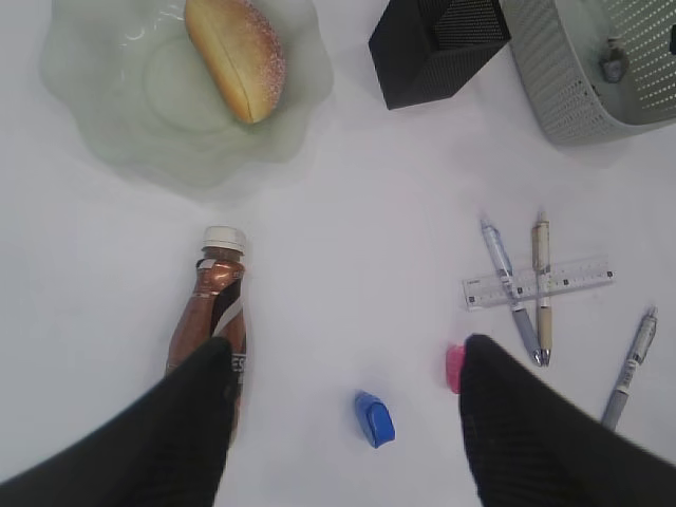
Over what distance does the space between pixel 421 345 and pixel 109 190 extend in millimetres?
298

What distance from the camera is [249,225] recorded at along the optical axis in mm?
451

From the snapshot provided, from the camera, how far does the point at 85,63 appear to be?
413 millimetres

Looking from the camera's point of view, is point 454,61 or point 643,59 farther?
point 643,59

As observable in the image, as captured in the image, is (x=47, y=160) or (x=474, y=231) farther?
(x=474, y=231)

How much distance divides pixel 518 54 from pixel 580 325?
0.905ft

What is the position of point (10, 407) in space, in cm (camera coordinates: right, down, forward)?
(-24.3, 12.6, 38.8)

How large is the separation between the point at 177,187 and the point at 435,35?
0.282 m

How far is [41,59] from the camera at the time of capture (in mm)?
384

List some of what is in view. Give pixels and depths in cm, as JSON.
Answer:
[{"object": "blue sharpener", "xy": [374, 416], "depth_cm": 41.0}]

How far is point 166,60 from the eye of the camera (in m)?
0.457

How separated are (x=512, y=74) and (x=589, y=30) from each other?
0.112 metres

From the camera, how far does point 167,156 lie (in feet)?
1.451

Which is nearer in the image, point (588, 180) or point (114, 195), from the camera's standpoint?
point (114, 195)

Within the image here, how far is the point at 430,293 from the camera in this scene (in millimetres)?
476

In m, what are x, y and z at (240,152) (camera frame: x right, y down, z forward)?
(-0.086, -0.073, 0.455)

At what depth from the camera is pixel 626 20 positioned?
0.557 m

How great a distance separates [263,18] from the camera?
0.427m
